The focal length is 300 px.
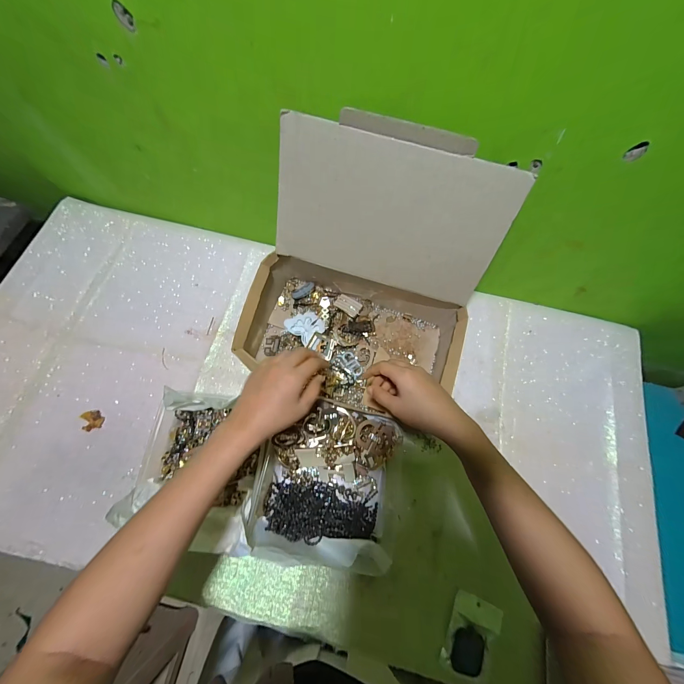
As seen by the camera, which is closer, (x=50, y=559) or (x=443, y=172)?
(x=443, y=172)

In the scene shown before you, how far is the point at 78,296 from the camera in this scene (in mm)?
565

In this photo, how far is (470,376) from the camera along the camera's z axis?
21.33 inches

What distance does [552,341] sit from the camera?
0.560 m

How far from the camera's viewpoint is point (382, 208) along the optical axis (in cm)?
41.4

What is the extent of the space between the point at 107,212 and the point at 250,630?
0.800m

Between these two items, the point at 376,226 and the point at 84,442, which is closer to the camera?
the point at 376,226

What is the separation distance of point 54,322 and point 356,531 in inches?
25.03

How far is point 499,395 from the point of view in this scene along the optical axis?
0.530 metres

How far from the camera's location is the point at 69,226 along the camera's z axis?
1.959 feet

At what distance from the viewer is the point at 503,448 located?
1.640 feet

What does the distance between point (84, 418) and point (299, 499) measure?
0.378 meters

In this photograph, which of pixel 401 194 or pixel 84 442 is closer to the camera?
pixel 401 194

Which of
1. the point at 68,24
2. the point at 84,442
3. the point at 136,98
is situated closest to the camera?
the point at 68,24

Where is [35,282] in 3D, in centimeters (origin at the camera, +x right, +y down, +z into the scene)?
(-57.6, -11.2, 56.2)

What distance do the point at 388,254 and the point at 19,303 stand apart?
26.10 inches

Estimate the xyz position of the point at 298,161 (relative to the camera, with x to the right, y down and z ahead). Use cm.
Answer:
(-5.7, -23.8, 39.4)

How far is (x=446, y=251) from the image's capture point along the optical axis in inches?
16.71

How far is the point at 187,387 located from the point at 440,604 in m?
0.512

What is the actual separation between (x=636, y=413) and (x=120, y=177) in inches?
39.42

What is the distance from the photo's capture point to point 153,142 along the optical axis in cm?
46.0

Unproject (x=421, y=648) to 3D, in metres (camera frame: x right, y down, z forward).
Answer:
(0.108, 0.415, 0.404)

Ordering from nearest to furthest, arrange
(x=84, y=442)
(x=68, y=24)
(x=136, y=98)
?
(x=68, y=24) → (x=136, y=98) → (x=84, y=442)
